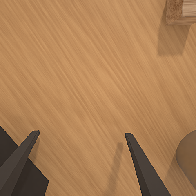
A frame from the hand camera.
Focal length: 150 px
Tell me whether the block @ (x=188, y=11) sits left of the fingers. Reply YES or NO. NO.
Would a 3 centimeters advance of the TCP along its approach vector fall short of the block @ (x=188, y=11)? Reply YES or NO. NO.
